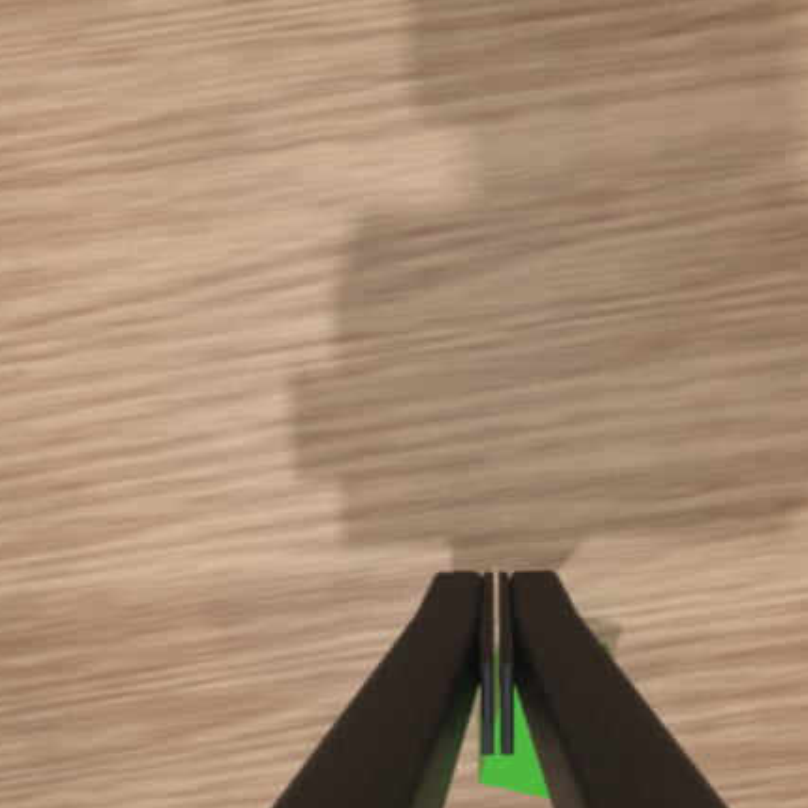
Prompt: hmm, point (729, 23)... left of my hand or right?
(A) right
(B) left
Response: A

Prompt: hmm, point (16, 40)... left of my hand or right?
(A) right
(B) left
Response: B

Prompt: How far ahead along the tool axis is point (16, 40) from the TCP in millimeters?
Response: 17 millimetres

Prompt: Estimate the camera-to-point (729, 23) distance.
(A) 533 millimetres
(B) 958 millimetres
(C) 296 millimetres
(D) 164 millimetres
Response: D

